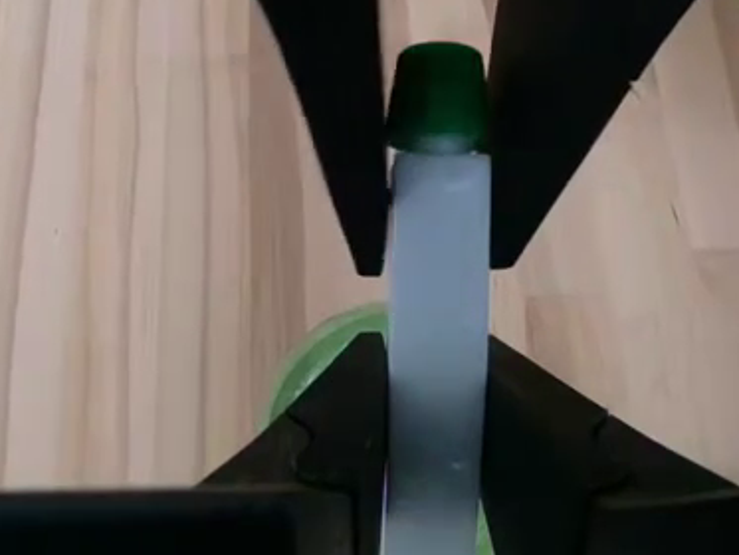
far object pixel (405, 403) vs pixel (139, 104): Pixel (139, 104).
distance from camera to pixel (434, 343): 3.5 inches.
nearest to cam (pixel (417, 468)|pixel (682, 236)): Pixel (417, 468).
pixel (668, 264) camera range: 13.1 inches.
camera depth of pixel (640, 157): 13.8 inches.
pixel (640, 157) ↔ pixel (139, 104) distance: 10.9 inches.
